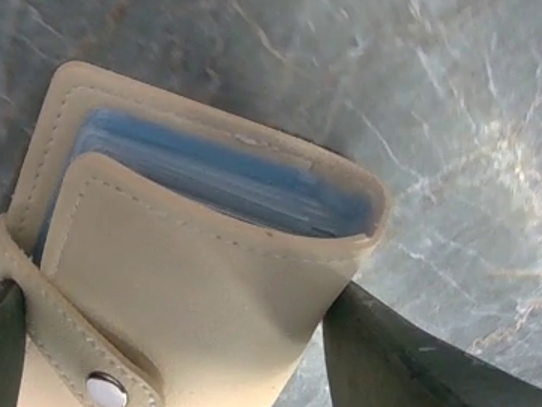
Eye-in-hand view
How far back from the lens is point (68,161)?
A. 7.2 centimeters B. 13.0 centimeters
-> B
What distance separates point (11,89) from the camera?
A. 5.8 centimeters B. 12.2 centimeters
-> B
Say the depth of point (412,8).
A. 13.2 centimeters B. 8.2 centimeters
-> A
I want to know how far point (261,107) is from the camera.
A. 2.2 centimeters B. 7.4 centimeters C. 13.7 centimeters D. 4.0 centimeters
-> C
Where along the depth axis is point (296,125), counting from the camera?
A. 14.2 centimeters B. 30.8 centimeters C. 145.0 centimeters D. 66.8 centimeters
-> A
How far apart are point (11,89) and point (296,125) in real space, point to point?
A. 6.0 centimeters B. 3.1 centimeters C. 0.9 centimeters D. 1.7 centimeters
-> A
